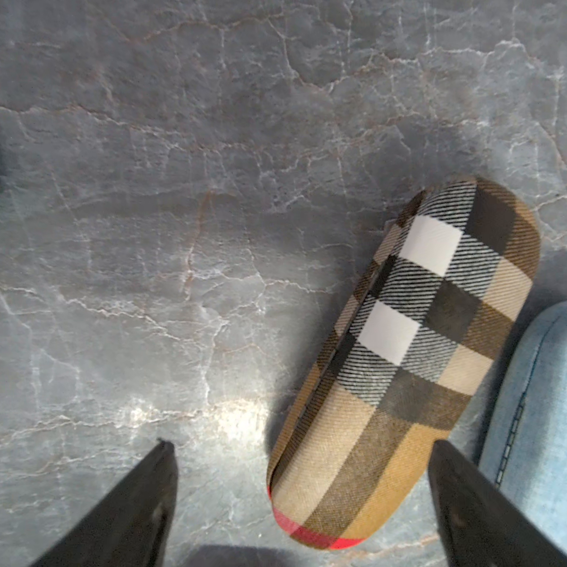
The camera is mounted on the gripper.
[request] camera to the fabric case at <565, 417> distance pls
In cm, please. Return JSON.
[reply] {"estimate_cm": 13.5}
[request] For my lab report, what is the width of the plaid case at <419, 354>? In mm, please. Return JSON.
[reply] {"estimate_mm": 61}
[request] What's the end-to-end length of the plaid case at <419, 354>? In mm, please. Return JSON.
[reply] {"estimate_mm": 155}
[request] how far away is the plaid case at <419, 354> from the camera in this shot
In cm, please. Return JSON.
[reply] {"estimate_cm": 11.4}
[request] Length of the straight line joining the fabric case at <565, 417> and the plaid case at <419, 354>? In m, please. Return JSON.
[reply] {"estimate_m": 0.079}
